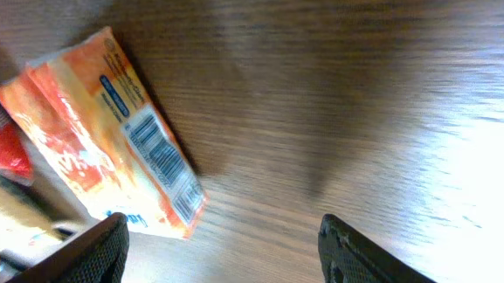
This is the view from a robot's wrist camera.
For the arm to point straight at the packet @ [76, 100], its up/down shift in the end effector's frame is 4.3 centimetres up.
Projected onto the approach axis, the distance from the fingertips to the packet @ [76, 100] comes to 0.5 centimetres.
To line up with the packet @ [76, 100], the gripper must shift left.
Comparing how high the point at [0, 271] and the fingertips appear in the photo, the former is lower.
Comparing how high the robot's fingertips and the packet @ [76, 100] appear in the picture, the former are lower.
